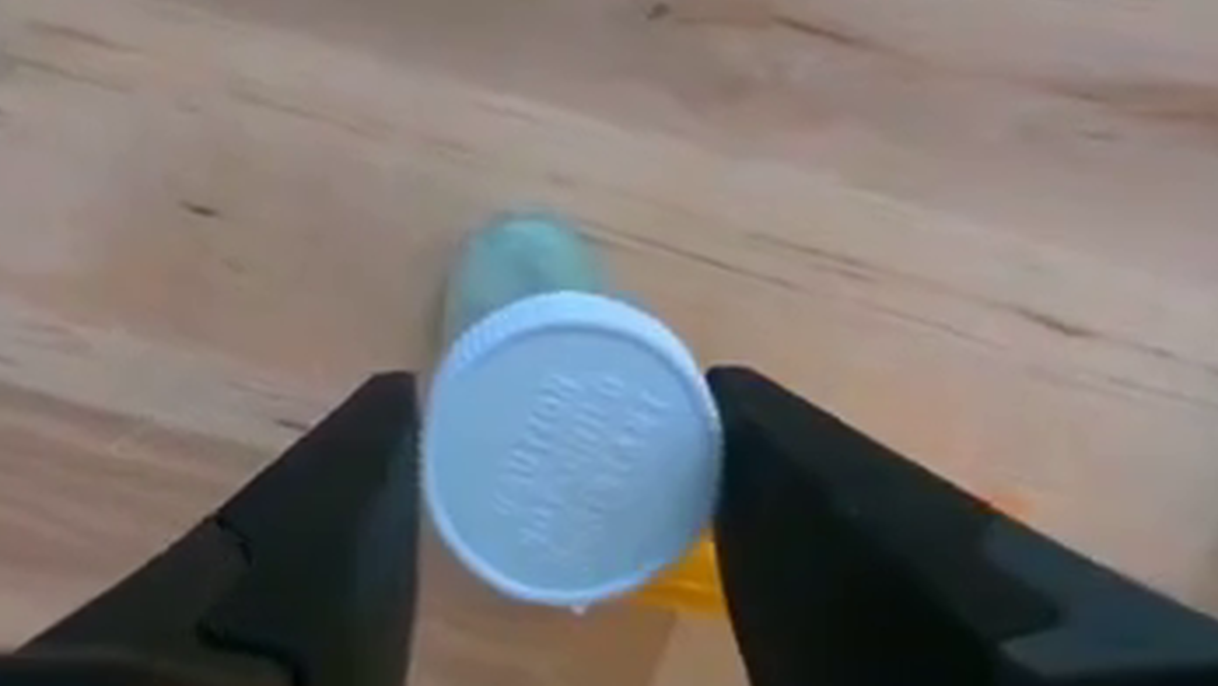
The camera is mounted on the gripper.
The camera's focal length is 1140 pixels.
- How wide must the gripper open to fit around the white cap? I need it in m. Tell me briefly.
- The white cap: about 0.025 metres.
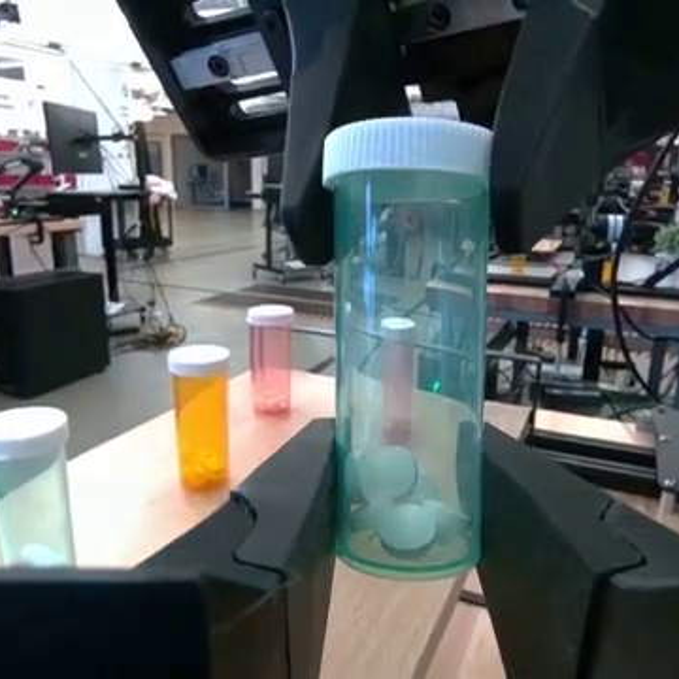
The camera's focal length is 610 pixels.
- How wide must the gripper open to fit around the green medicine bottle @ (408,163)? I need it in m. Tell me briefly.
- The green medicine bottle @ (408,163): about 0.022 metres.
